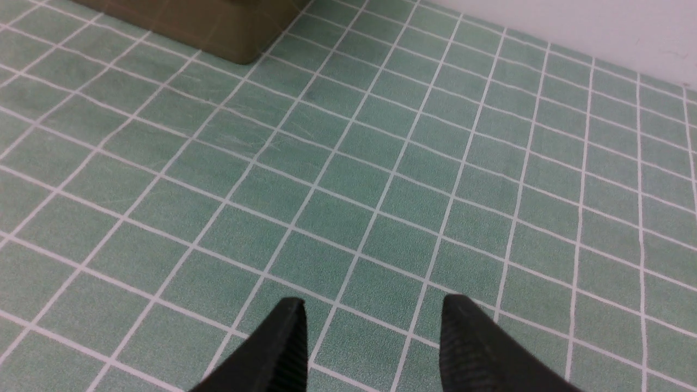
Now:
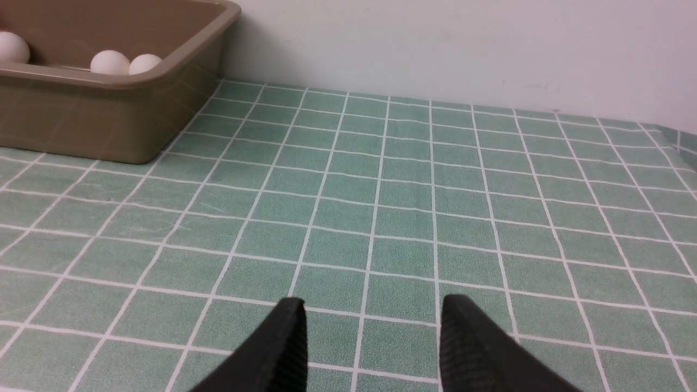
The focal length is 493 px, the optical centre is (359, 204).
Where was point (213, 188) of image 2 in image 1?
[306, 107]
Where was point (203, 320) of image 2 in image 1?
[280, 251]
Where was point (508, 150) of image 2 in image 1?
[619, 124]
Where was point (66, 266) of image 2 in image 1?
[163, 165]
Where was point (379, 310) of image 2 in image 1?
[443, 279]
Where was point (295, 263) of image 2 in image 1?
[372, 210]
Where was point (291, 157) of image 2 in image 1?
[387, 85]
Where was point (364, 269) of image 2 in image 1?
[437, 232]
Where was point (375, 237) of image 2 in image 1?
[455, 199]
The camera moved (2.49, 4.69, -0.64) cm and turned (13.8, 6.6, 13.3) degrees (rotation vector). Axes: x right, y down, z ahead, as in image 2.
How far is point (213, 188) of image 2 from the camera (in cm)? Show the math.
Same point in image 1: (306, 107)
Lens distortion: small
Corrected for the turn = (306, 107) rotated by (-13.8, -6.6, -13.3) degrees = (242, 247)
Disparity in y = 247 - 188 = 59 px
Pixels from centre = 247 - 204 = 43 px
Depth = (focal length · move down - pixels from centre · move ahead) / disparity = (493 · 4.69 - 43 · (-0.64)) / 59 = (2312.17 - (-27.52)) / 59 = 2339.69 / 59 = 39.7 cm
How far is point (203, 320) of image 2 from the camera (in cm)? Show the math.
Same point in image 1: (280, 251)
Lens distortion: small
Corrected for the turn = (280, 251) rotated by (-13.8, -6.6, -13.3) degrees = (243, 404)
Disparity in y = 404 - 320 = 84 px
Pixels from centre = 404 - 204 = 200 px
Depth = (focal length · move down - pixels from centre · move ahead) / disparity = (493 · 4.69 - 200 · (-0.64)) / 84 = (2312.17 - (-128)) / 84 = 2440.17 / 84 = 29.0 cm
